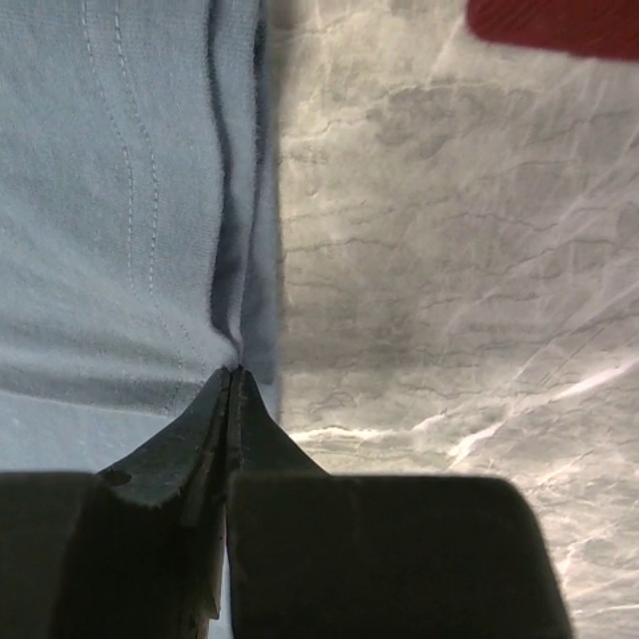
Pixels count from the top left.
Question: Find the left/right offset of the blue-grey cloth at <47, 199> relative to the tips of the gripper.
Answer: Approximately 0.044 meters left.

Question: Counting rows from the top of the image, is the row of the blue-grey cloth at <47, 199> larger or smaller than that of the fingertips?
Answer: The row number is smaller for the blue-grey cloth at <47, 199>.

